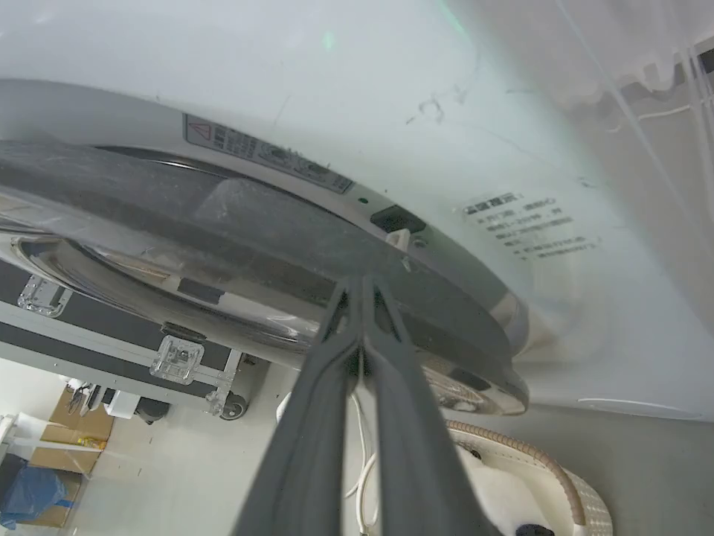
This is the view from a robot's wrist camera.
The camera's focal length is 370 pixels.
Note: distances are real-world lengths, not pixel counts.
Point (204,432) and point (193,467) sit about 12.8 centimeters from each other.
Point (79,335) is farther from the camera than point (375,136) by 76.3 centimeters.
The picture puts point (204,432) at a depth of 149.5 centimeters.
The camera sees point (189,77) at a depth of 10.7 centimeters.
Given point (630,450) and point (193,467), the farther one from the lens is point (193,467).
The distance from the camera to point (337,37) is 8.5 centimeters.
Between point (79,335) and point (337,37), the distance is 106.0 centimeters.
